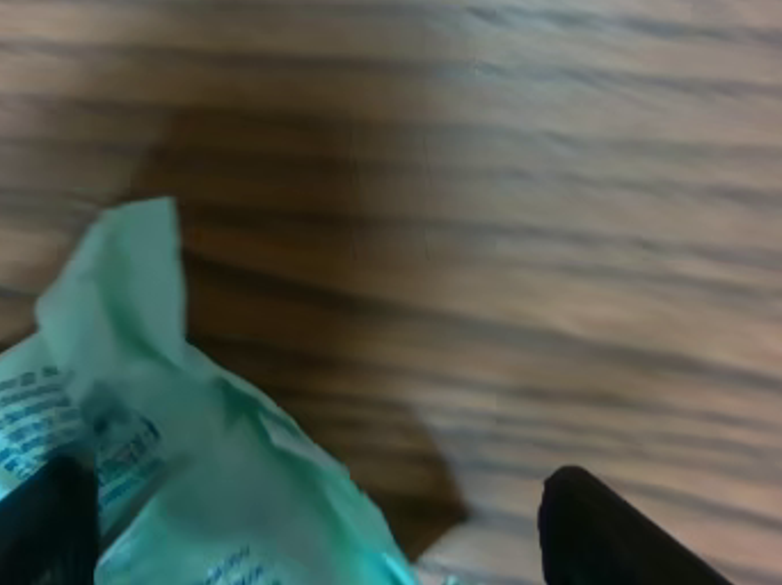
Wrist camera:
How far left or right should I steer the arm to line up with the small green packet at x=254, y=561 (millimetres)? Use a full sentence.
The left/right gap between the gripper fingers and the small green packet at x=254, y=561 measures 11 mm to the left.
